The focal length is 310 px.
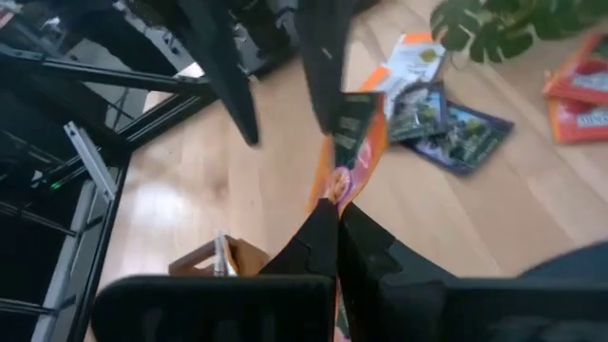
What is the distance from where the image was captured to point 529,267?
20.9 cm

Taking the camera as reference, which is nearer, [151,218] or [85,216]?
[151,218]

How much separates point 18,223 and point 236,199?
8.031ft

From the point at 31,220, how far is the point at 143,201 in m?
2.29

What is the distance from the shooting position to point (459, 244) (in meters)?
0.24

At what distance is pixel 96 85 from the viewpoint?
0.55 m

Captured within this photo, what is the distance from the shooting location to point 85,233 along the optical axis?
2.27 m

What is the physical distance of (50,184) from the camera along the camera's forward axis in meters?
0.66

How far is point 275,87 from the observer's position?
479 millimetres

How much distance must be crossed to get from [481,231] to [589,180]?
81mm

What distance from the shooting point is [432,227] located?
25.4 centimetres

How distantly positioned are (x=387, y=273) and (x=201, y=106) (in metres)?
0.55

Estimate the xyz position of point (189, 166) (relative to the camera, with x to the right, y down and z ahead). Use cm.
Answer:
(-17.4, -0.5, 47.7)

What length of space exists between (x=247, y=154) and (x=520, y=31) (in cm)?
32.7

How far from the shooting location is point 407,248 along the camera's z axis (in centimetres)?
7.1

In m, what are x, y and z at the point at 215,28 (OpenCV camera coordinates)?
(-0.030, -0.049, 0.105)

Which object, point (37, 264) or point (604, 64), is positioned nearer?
point (604, 64)

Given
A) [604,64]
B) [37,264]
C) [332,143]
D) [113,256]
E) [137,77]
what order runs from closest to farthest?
[332,143] → [604,64] → [113,256] → [137,77] → [37,264]

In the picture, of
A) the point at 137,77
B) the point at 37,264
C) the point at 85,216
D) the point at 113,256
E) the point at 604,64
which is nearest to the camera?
the point at 604,64

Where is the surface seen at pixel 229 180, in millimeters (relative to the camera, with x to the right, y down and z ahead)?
(-97, 15, 413)

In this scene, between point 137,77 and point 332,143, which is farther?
point 137,77

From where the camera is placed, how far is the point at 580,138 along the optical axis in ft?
0.76

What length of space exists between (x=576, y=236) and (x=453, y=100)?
0.16 meters
